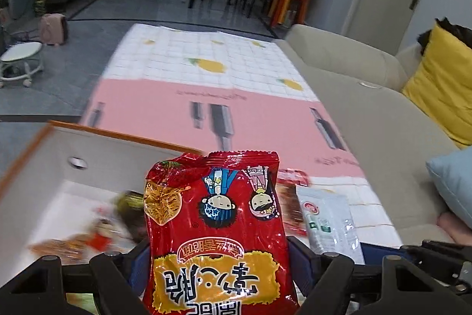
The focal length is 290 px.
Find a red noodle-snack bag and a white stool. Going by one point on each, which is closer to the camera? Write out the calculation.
Red noodle-snack bag: pixel (215, 236), depth ≈ 12.3 cm
White stool: pixel (21, 51), depth ≈ 116.9 cm
Compare the depths: 12.3 < 116.9
Closer: red noodle-snack bag
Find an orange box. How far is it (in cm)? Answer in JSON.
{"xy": [30, 192], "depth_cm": 30.0}
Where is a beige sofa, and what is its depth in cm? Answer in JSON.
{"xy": [376, 117], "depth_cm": 78.2}
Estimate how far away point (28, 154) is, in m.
0.28
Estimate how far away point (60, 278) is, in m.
0.07
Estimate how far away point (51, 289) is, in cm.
6.6
